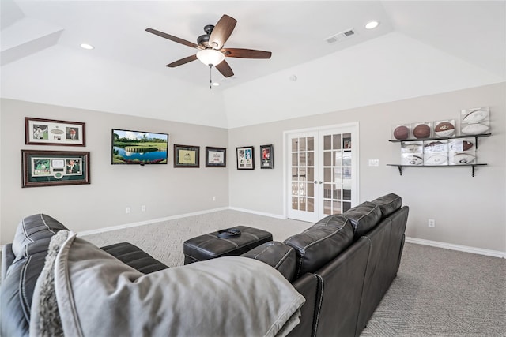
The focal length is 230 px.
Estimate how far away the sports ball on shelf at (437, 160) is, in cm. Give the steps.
Opposite edges: (423, 159), (448, 159)
Physical span ≈ 36.7 cm
Span in pixels = 448 - 423 = 25 px
Depth = focal length * physical span / span in pixels = 230 * 36.7 / 25 = 337.6 cm
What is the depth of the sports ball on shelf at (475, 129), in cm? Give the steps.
Opposite edges: (461, 129), (489, 128)
Physical span ≈ 39.5 cm
Span in pixels = sqrt((489 - 461)^2 + (129 - 128)^2) = 28 px
Depth = focal length * physical span / span in pixels = 230 * 39.5 / 28 = 324.5 cm
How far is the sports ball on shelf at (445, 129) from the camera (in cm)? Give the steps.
Opposite edges: (434, 128), (455, 128)
Physical span ≈ 31.1 cm
Span in pixels = 455 - 434 = 21 px
Depth = focal length * physical span / span in pixels = 230 * 31.1 / 21 = 340.6 cm
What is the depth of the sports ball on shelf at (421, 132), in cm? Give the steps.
Opposite edges: (412, 131), (430, 131)
Physical span ≈ 27.4 cm
Span in pixels = 430 - 412 = 18 px
Depth = focal length * physical span / span in pixels = 230 * 27.4 / 18 = 350.1 cm
